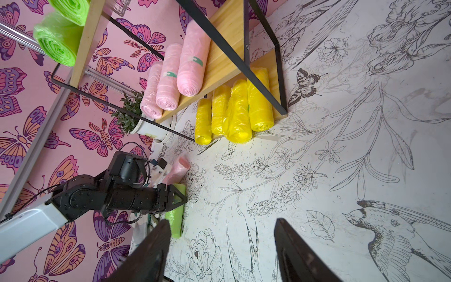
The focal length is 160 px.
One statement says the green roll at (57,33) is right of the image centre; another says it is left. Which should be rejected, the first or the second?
the first

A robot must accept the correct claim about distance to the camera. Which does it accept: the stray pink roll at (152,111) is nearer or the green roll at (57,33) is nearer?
the green roll is nearer

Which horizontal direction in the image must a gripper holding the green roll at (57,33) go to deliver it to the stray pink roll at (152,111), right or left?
right

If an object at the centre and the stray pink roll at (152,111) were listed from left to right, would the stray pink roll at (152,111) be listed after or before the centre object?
before

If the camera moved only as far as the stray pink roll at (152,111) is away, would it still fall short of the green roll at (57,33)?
no

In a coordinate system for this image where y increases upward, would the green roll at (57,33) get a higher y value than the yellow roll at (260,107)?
yes

